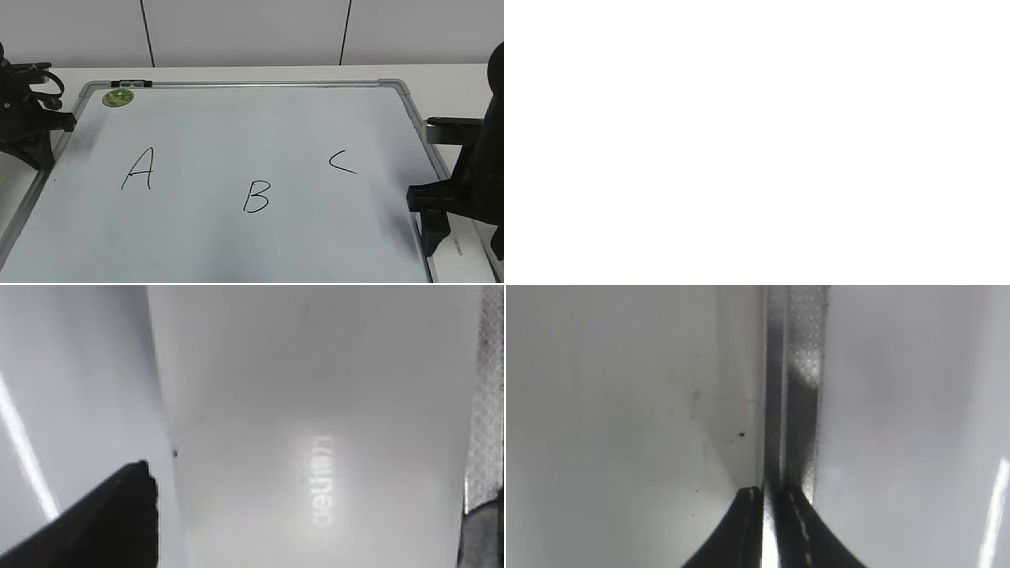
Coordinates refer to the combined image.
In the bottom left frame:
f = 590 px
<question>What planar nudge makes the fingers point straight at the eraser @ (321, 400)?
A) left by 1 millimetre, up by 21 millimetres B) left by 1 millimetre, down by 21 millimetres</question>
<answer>A</answer>
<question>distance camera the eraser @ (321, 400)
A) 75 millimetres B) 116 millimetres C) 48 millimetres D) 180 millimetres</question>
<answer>B</answer>
